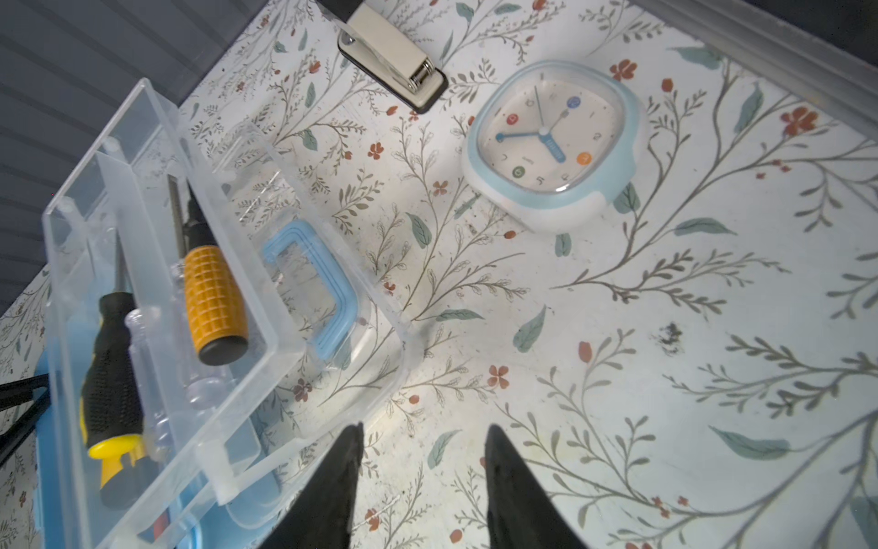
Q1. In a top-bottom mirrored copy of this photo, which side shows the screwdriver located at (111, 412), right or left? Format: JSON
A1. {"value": "left"}

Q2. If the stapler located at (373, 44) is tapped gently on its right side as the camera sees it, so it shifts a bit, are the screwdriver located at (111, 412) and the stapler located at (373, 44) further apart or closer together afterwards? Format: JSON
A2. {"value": "closer together"}

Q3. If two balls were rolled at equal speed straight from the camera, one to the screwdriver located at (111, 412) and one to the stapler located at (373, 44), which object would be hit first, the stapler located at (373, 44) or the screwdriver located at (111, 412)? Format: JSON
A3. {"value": "the screwdriver"}

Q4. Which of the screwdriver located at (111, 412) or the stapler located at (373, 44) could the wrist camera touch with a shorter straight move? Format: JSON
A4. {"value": "the screwdriver"}

